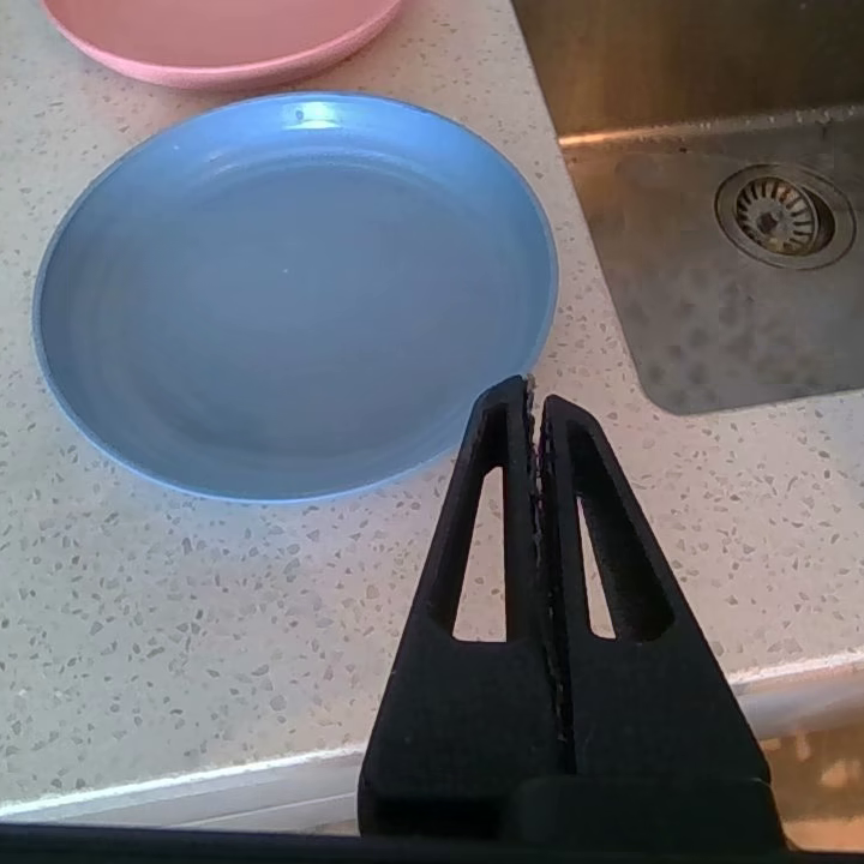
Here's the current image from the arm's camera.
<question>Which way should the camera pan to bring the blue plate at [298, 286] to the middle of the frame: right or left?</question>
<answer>Left.</answer>
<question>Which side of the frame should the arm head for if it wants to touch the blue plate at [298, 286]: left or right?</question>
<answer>Left.</answer>
